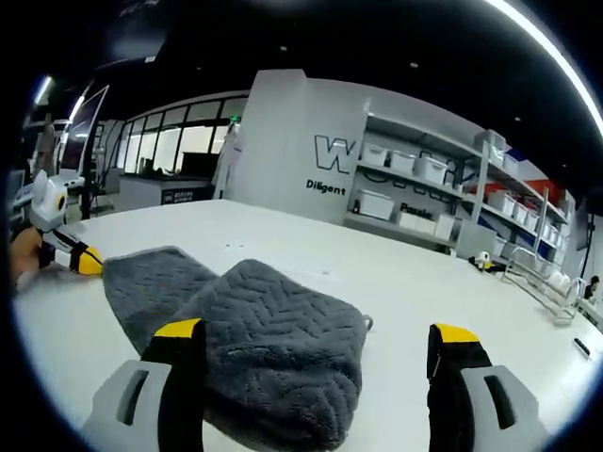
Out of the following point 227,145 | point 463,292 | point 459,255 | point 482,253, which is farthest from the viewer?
point 227,145

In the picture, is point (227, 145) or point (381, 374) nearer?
point (381, 374)

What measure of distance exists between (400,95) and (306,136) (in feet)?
5.034

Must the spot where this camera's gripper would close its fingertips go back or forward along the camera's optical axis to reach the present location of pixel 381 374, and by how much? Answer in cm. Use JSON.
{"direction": "forward", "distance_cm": 4.0}

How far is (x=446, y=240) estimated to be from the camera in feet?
6.243

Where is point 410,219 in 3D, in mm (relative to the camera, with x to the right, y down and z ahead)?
(1095, -170, 2064)

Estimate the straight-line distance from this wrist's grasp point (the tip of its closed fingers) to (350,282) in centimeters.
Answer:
26.9

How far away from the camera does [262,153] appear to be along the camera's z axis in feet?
8.330

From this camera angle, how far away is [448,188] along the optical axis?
173.6 centimetres

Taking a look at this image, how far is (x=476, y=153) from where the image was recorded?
1.597 meters

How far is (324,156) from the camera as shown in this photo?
252.4 centimetres

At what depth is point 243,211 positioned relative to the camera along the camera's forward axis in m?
0.867

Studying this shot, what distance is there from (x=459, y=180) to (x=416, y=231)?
118.0cm

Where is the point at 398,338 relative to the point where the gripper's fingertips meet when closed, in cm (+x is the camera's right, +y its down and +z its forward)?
(10.6, 8.8, 10.4)

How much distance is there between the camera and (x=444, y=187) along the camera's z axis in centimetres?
174.5

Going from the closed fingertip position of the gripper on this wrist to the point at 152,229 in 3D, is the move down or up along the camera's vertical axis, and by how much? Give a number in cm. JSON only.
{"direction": "up", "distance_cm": 7.0}

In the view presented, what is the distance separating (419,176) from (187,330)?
226.9 centimetres

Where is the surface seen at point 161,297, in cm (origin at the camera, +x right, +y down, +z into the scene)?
(-18.3, 7.5, 18.1)

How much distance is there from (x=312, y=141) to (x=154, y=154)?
4264 mm

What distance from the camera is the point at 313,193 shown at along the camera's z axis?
265.6 cm

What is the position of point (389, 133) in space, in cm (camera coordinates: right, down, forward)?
(97.8, -130.2, 218.7)

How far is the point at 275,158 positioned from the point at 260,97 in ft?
3.355

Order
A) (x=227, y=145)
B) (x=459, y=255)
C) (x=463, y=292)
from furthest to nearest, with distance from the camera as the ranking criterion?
(x=227, y=145) → (x=459, y=255) → (x=463, y=292)

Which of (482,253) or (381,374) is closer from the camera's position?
(381,374)

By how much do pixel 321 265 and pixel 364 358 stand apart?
0.273 metres

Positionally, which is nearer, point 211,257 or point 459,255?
point 211,257

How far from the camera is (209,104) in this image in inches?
122.57
